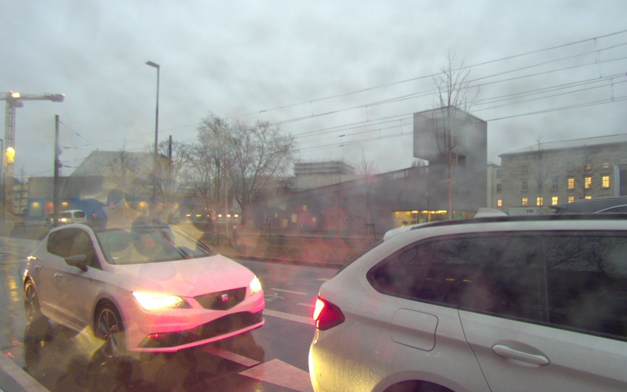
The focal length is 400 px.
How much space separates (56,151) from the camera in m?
35.0

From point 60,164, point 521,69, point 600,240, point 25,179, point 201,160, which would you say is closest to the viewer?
point 600,240

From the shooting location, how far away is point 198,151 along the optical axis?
213 ft

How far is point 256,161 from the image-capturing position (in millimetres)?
74207

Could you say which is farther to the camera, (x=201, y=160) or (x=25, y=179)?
(x=201, y=160)

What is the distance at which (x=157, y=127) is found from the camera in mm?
20110

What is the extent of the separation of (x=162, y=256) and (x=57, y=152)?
34750 millimetres

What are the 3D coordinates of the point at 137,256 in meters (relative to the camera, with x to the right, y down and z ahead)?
(-2.58, 0.87, 6.04)

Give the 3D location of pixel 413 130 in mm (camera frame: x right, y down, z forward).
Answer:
(11301, -7153, 45168)

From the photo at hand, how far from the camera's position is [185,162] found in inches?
3032

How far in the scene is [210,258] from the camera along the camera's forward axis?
517cm

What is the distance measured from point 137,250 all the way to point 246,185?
7050 centimetres

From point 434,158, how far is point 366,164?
22.9 m

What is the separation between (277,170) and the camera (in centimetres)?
7849

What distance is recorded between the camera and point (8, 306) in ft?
23.4

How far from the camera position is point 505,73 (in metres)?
1.66

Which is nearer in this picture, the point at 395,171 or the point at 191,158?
the point at 395,171

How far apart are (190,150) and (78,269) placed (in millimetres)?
61923

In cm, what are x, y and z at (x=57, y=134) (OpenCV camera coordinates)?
(-2136, -496, 3505)

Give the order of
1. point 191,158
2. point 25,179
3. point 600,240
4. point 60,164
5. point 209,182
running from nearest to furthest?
1. point 600,240
2. point 60,164
3. point 25,179
4. point 209,182
5. point 191,158

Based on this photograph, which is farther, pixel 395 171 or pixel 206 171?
pixel 206 171

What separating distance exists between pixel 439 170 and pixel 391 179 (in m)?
6.17

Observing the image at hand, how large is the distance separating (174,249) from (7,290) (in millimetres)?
4859
